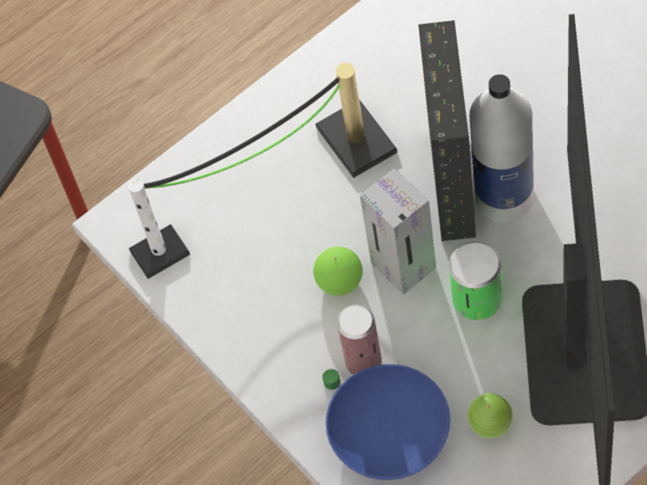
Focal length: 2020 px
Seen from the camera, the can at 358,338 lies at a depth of nine feet.
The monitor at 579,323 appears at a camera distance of nine feet.
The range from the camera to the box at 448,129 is nine feet.
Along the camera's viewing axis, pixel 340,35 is ten feet out.
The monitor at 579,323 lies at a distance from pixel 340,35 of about two feet.
